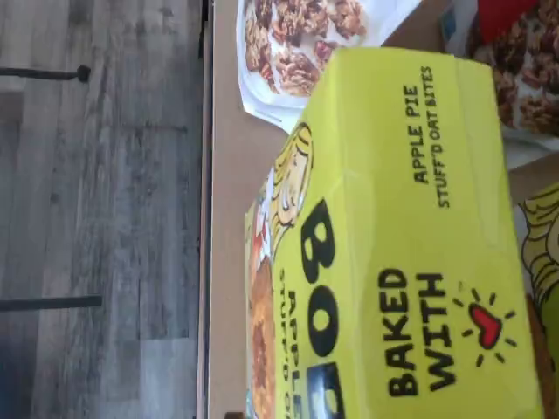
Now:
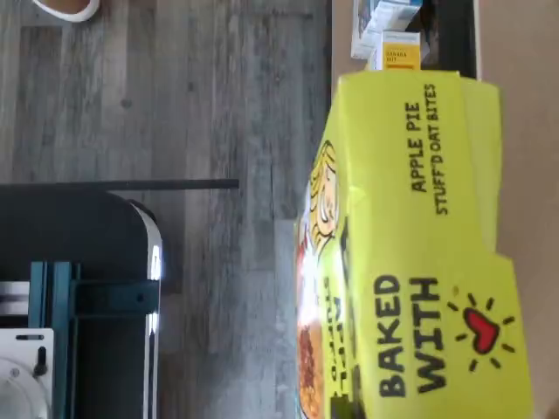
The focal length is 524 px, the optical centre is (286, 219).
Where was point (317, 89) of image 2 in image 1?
[191, 200]
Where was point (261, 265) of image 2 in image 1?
[122, 394]
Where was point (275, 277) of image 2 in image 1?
[139, 405]
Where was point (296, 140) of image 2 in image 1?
[168, 253]
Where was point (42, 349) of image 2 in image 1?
out of view
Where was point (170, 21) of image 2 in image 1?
[36, 132]
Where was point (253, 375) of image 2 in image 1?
out of view
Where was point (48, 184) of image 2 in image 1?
out of view
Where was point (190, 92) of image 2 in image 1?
[53, 203]
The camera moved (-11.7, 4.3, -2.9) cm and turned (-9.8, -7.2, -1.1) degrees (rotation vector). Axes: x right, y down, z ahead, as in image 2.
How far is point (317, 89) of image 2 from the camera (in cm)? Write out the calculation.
In image 1: (191, 200)
Lens distortion: small
Without the rotation = (191, 200) rotated by (9.8, 7.2, 1.1) degrees = (258, 108)
Shift in x = 258 - 317 = -59 px
Pixels from centre = 258 - 286 = -28 px
Depth = (focal length · move right - pixels from centre · move ahead) / shift = (524 · (-11.7) - (-28) · (-2.9)) / (-59) = (-6130.8 - 81.2) / (-59) = -6212 / (-59) = 105.3 cm
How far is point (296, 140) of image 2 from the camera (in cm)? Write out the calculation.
In image 1: (168, 253)
Lens distortion: small
Without the rotation = (168, 253) rotated by (9.8, 7.2, 1.1) degrees = (236, 162)
Shift in x = 236 - 296 = -60 px
Pixels from centre = 236 - 286 = -50 px
Depth = (focal length · move right - pixels from centre · move ahead) / shift = (524 · (-11.7) - (-50) · (-2.9)) / (-60) = (-6130.8 - 145) / (-60) = -6275.8 / (-60) = 104.6 cm
